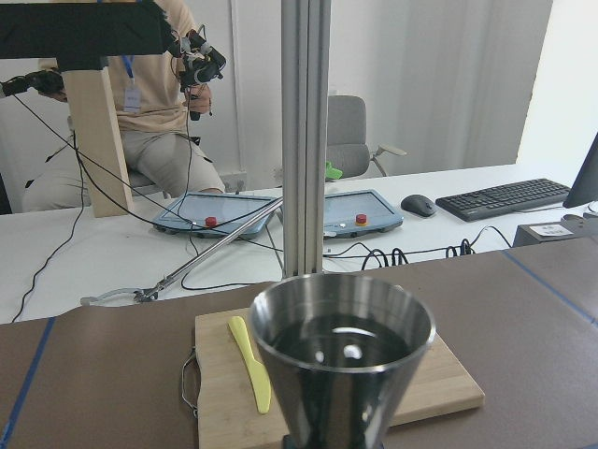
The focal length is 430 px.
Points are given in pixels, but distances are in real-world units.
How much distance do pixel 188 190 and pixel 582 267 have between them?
1.113m

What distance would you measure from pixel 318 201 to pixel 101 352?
0.377 m

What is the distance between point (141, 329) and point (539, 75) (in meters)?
2.305

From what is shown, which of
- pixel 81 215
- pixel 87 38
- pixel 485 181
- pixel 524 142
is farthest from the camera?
pixel 524 142

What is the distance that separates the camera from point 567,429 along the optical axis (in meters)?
0.485

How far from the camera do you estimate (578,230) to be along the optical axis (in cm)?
99.0

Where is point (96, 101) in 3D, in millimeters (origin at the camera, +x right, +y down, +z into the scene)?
(-521, -322, 1114)

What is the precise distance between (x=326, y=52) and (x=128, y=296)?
616mm

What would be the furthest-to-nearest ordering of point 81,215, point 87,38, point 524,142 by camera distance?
1. point 524,142
2. point 81,215
3. point 87,38

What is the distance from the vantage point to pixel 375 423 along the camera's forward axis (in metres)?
0.201

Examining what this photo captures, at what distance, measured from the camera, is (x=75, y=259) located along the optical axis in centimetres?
102.8

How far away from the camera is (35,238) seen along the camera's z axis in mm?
1126

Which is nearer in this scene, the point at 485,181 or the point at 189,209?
the point at 189,209

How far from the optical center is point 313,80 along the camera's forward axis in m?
0.591

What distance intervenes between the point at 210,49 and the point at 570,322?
1037mm

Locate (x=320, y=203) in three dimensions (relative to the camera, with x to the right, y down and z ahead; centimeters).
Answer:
(3.2, -3.6, 67.3)

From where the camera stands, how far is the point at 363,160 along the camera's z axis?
7.643ft

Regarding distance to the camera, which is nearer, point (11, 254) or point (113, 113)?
point (11, 254)

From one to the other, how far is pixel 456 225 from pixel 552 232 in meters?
0.244

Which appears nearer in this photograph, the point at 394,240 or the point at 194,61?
the point at 394,240

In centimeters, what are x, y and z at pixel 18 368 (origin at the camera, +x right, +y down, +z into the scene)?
(-37.3, 18.7, 57.4)

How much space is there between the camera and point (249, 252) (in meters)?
1.054

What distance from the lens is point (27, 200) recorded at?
1325 millimetres
